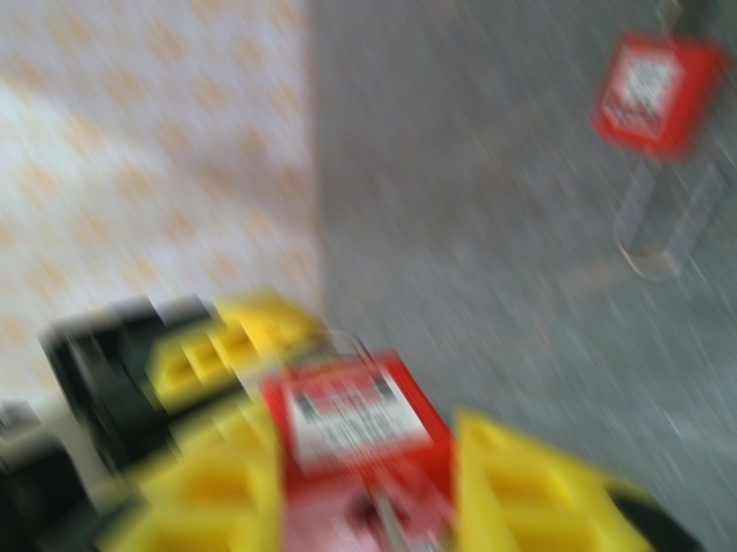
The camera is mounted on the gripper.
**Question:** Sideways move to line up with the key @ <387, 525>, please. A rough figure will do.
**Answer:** Best guess: 2 mm right.

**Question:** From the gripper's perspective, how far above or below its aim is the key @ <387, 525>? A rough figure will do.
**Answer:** Moving 4 mm down aligns it.

